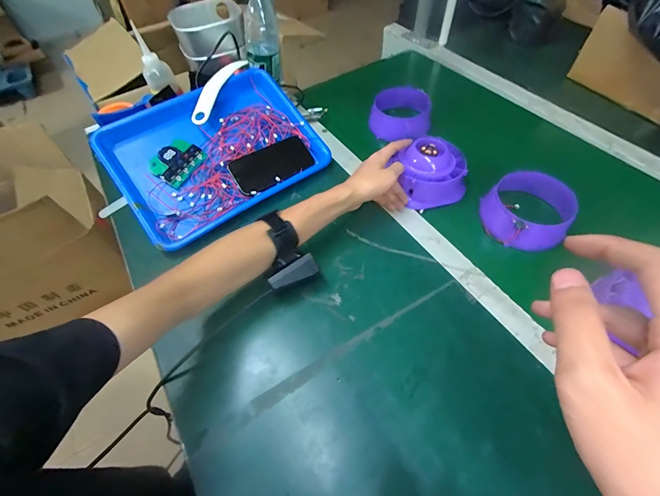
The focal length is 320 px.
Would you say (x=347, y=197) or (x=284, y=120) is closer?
(x=347, y=197)

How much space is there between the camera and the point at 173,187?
53.0cm

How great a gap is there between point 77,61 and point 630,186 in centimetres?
141.9

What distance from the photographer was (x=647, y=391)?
0.132 m

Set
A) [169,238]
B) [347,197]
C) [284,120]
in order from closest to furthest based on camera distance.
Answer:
[347,197] < [169,238] < [284,120]

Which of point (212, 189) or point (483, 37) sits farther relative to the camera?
point (483, 37)

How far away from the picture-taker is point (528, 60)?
77.0 centimetres

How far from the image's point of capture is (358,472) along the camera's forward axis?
32.9cm

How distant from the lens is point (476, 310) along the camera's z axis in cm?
41.9

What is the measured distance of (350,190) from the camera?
0.444 meters

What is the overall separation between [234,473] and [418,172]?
0.487 m

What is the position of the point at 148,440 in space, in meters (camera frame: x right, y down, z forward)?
(-0.258, 0.274, 0.450)

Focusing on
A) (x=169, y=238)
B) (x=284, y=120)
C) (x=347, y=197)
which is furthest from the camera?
(x=284, y=120)

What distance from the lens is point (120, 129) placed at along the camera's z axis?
0.531 m

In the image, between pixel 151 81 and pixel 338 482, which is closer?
pixel 338 482

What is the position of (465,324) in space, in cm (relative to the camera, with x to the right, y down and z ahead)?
(17.5, 9.9, 40.8)

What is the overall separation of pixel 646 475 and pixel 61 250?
1239 mm

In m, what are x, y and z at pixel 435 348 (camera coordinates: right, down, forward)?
(0.131, 0.125, 0.392)

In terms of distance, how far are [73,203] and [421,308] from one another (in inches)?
49.25

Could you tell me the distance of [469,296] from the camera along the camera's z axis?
0.434m

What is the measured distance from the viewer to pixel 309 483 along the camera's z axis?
1.064 feet

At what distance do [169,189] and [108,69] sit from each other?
782mm

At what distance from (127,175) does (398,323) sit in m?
0.496
